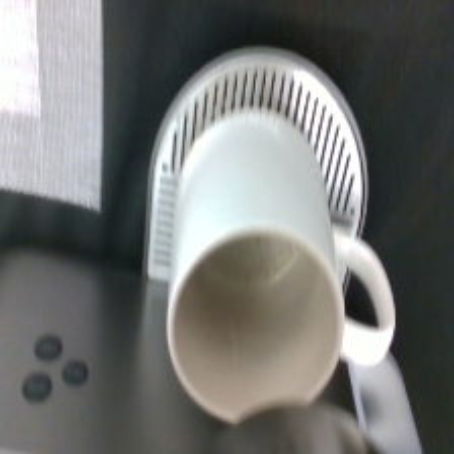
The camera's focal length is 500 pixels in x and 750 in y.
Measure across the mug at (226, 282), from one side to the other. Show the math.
True size ≈ 9.6 cm
Edges: (169, 317), (329, 223)
Size in the image = sqrt((329 - 169)^2 + (317 - 223)^2) = 186 px
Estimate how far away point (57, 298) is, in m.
0.339
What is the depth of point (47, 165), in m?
0.356
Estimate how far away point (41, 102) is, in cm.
33.9
